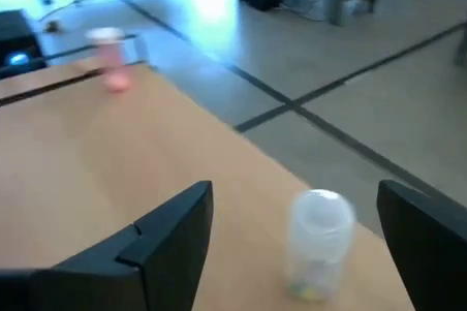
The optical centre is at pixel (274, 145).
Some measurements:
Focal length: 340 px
1. Vector, fingertips to the bottle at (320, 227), camera axes x right, y down, z forward, cm.
(1.3, 2.3, 4.8)
